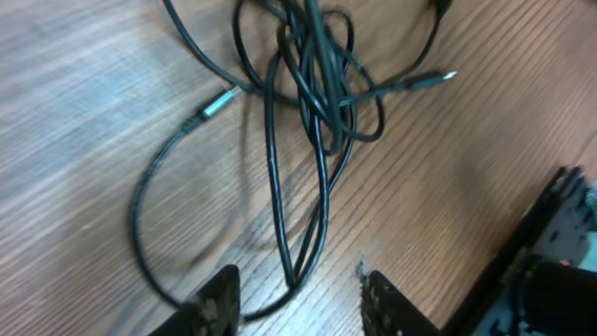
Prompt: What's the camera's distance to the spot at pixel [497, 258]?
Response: about 324 mm

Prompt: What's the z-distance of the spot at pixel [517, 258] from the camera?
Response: about 304 mm

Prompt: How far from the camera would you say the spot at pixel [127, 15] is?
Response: about 195 mm

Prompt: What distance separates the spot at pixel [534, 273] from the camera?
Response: about 282 mm

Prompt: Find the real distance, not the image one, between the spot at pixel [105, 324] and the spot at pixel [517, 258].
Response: about 326 mm

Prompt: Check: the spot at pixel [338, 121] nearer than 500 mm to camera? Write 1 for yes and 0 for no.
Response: 1

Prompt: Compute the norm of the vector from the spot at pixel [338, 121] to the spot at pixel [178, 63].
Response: about 103 mm

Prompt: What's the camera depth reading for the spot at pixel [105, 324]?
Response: about 192 mm

